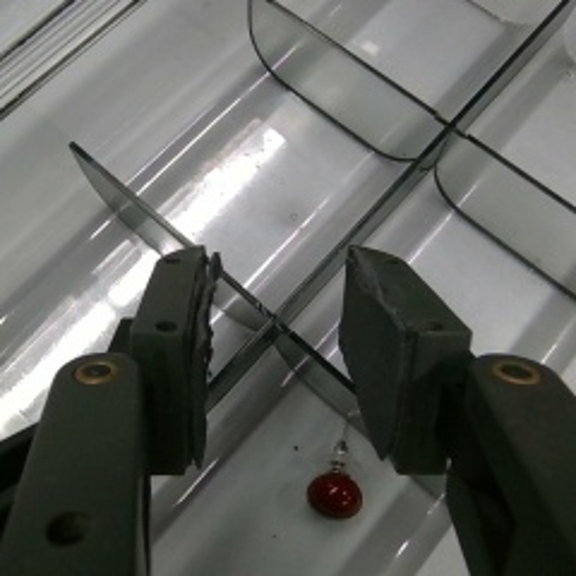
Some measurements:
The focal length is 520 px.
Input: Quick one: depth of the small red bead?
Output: 4 inches
